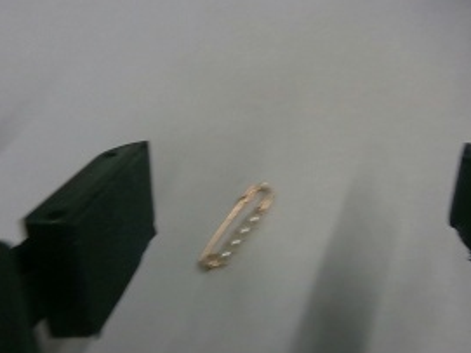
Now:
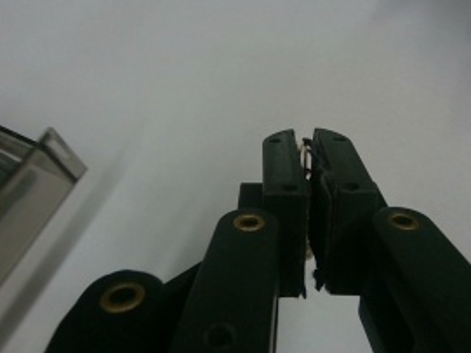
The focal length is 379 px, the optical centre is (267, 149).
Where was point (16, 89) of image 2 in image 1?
out of view
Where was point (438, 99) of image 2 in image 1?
[443, 68]
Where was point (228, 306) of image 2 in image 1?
on the gripper
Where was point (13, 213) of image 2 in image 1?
out of view
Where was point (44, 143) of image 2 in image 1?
moved
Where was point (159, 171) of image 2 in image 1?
[62, 140]
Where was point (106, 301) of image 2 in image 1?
on the gripper
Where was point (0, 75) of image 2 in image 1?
out of view
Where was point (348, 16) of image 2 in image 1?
out of view
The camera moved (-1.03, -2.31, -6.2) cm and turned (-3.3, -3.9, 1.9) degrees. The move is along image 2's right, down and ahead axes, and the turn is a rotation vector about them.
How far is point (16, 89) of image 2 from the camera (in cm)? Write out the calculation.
Same point in image 1: out of view, so can't triangulate
Depth ~ 25.5 cm
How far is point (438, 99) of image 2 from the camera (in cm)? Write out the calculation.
Same point in image 1: (443, 68)
Lens distortion: small
With the camera's turn undone = (443, 68) rotated by (3.3, 3.9, -1.9) degrees = (475, 35)
Parallax in y = 35 - 99 = -64 px
Pixels from centre = 35 - 149 = -114 px
Depth = (focal length * move down - pixels from centre * move ahead) / parallax = (379 * (-2.31) - (-114) * (-6.2)) / (-64) = (-875.49 - 706.8) / (-64) = -1582.29 / (-64) = 24.7 cm
